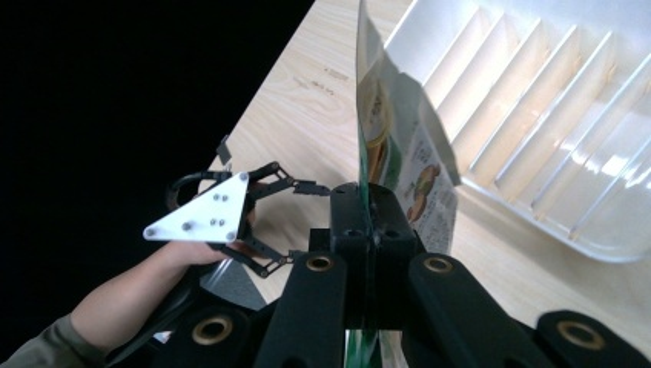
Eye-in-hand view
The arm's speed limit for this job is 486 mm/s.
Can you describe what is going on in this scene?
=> A gripper in the foreground is holding a thin printed packet upright above a table. A plastic container with ridges or dividers sits at the upper right, and a person's arm reaches in from the lower left behind a second gripper.
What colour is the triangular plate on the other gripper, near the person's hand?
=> The triangular plate is white.
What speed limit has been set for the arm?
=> The arm's speed limit is 486 mm/s.
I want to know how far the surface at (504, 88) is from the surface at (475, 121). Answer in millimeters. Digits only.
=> 42
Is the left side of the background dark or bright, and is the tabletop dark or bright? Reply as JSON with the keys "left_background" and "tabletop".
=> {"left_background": "dark", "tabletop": "bright"}
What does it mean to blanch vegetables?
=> Boil briefly, then cool in ice water.
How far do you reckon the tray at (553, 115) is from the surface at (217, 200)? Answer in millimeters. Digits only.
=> 270
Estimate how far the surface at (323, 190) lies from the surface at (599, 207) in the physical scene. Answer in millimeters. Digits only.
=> 234
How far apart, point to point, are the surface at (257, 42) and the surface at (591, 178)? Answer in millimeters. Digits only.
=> 687
